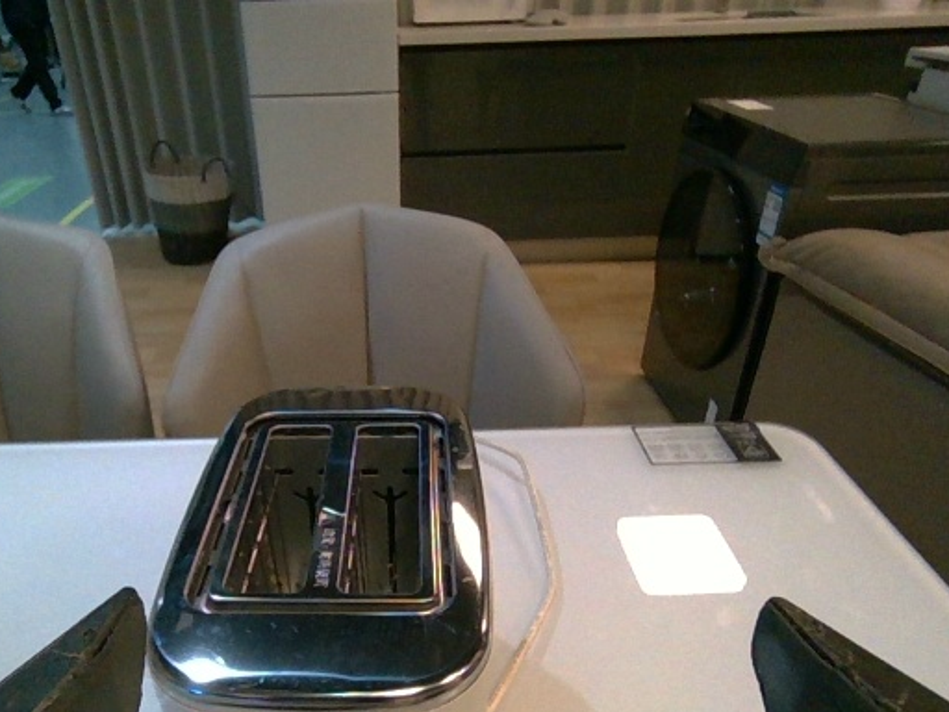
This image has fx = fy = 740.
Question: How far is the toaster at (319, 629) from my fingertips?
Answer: 216 mm

